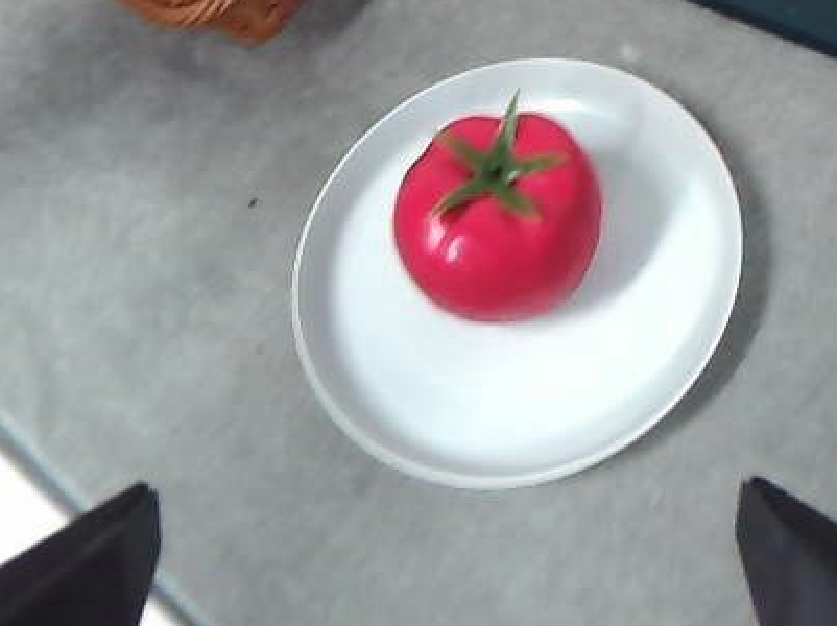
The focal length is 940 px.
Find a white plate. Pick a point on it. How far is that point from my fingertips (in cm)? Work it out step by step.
Where the fingertips would meet: pixel (456, 511), depth ≈ 12.3 cm
White plate: pixel (458, 401), depth ≈ 37.7 cm
Forward = object depth − fingertip depth = 37.7 − 12.3 = 25.4 cm
Right of the fingertips ≈ 0.3 cm
Down from the fingertips ≈ 1.7 cm
Total distance = √(forward² + right² + down²) = √(25.4² + 0.3² + 1.7²) = 25.5 cm
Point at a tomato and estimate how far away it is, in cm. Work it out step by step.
Location: (499, 205)
Edges: (399, 253), (596, 180)
Span in the image = √((596 − 399)² + (253 − 180)²) = 210 px
Physical span ≈ 7.8 cm
Depth = focal length × physical span ÷ span in the image = 940 × 7.8 ÷ 210 = 34.9 cm
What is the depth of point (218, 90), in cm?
48.9
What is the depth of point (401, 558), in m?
0.363
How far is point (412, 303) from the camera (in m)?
0.401
